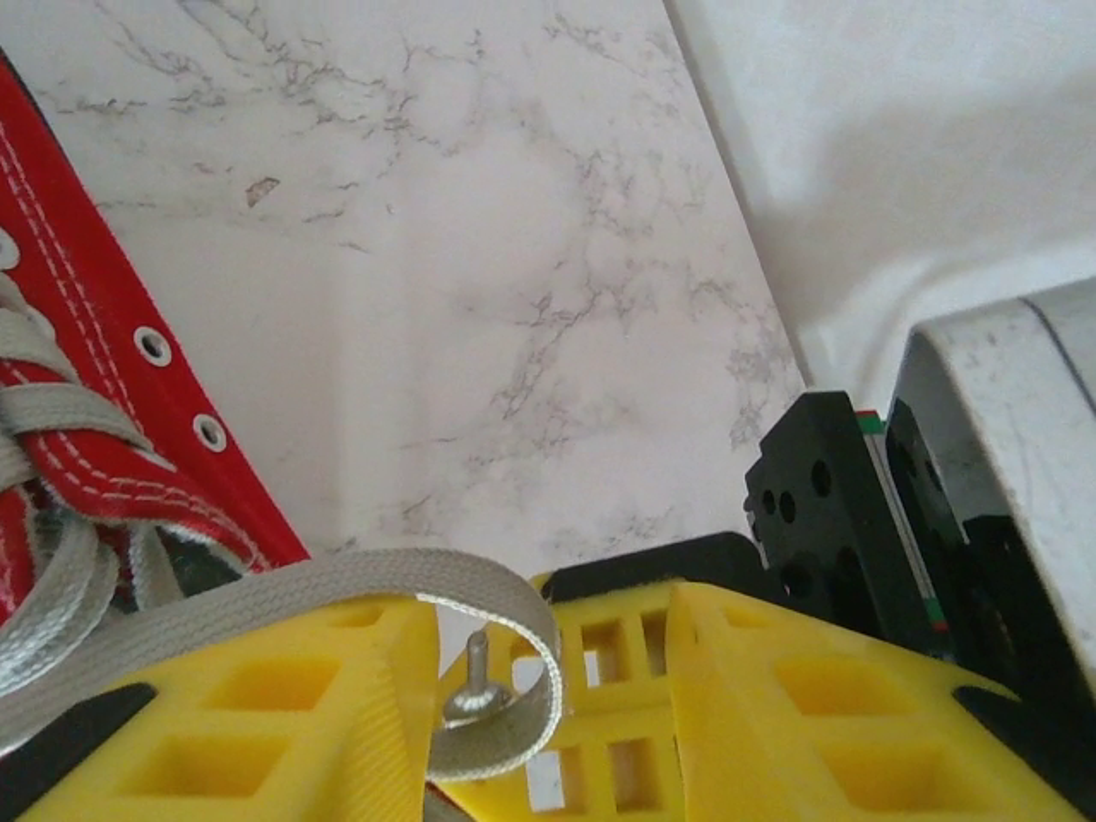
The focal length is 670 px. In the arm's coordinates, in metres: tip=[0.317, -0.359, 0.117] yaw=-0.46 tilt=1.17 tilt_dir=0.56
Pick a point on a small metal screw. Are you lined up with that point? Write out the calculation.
Small metal screw: at (466, 694)
Going straight down, the gripper lands at: (552, 617)
Gap right in the picture ≈ 0.008 m, ignoring height (the point only appears left of the landing spot because of the viewpoint)
Gap up in the picture ≈ -0.010 m
Picture right, in the arm's axes = (cos(yaw), sin(yaw)) = (cos(-0.46), sin(-0.46)) = (0.896, -0.444)
Picture up, in the arm's axes = (-sin(yaw), cos(yaw)) = (0.444, 0.896)
Move = gap right × picture right + gap up × picture up = 0.008 × (0.896, -0.444) + (-0.010) × (0.444, 0.896) = (0.003, -0.013) m
New position = tip + move = (0.317, -0.359) + (0.003, -0.013) = (0.320, -0.372) m
Length of the move = √(0.003² + (-0.013)²) = 0.013 m
Lined up (within 0.02 m)? 0.013 < 0.02, so yes
